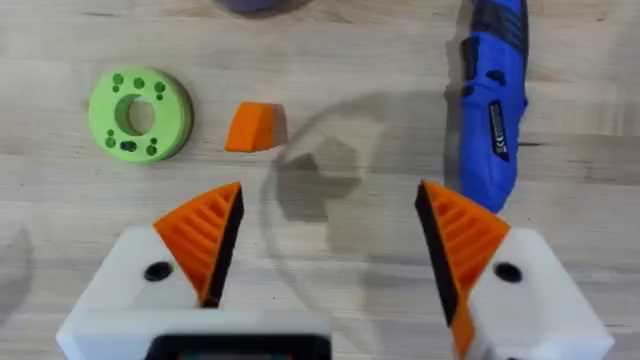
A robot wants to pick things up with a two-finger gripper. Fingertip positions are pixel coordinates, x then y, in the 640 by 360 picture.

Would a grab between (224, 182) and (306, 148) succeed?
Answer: No

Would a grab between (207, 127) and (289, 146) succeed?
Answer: Yes

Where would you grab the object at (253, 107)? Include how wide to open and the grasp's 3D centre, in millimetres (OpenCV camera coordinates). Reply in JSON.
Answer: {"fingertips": [[222, 124], [276, 127]], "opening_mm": 43, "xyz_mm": [-60, -39, 293]}

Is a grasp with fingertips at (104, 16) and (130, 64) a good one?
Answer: No

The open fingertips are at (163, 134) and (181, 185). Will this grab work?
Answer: No

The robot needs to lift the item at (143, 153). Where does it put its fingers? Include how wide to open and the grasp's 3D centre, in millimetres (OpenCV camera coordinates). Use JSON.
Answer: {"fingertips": [[145, 111], [149, 58]], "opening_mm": 49, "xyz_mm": [-167, -84, 345]}

